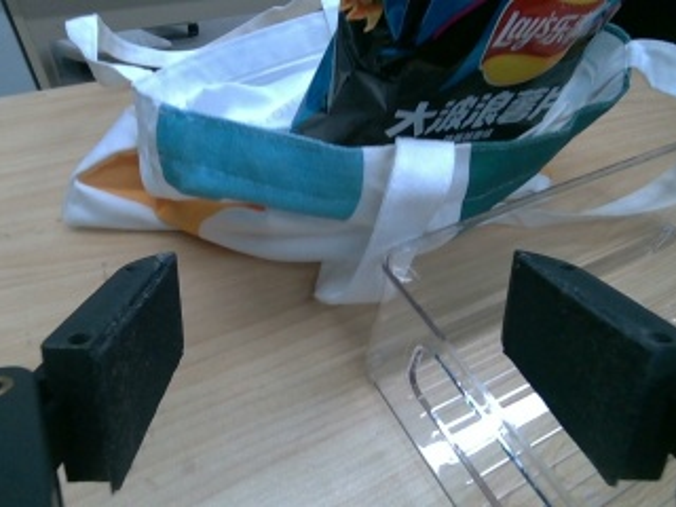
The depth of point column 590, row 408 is 8.1 centimetres.
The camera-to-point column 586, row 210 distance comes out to 31.8 centimetres.
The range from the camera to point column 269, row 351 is 23.6 centimetres.
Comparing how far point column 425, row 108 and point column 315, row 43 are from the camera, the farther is point column 315, row 43.
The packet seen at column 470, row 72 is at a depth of 19.9 centimetres.
